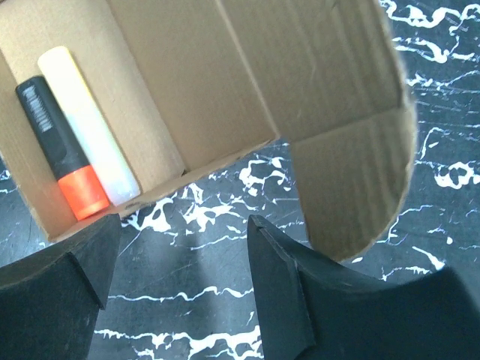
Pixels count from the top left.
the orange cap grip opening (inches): 1.0
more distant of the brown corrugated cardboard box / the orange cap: orange cap
